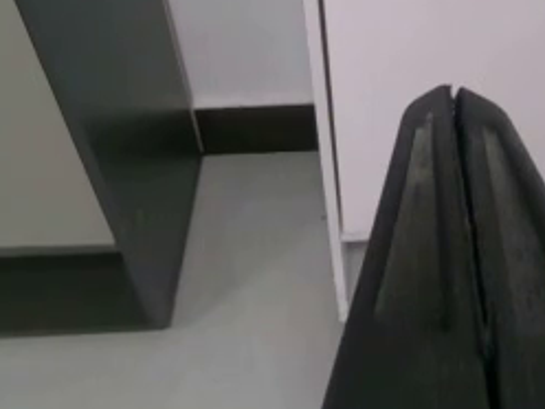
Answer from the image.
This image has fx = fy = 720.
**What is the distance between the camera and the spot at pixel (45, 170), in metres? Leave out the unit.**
0.619

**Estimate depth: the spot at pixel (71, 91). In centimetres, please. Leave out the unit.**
56.8

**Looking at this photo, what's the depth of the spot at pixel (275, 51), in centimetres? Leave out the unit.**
85.0

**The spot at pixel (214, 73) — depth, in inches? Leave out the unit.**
34.6

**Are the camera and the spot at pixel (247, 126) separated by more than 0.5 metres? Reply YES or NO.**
YES

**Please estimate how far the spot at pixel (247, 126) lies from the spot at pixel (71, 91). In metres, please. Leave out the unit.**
0.379

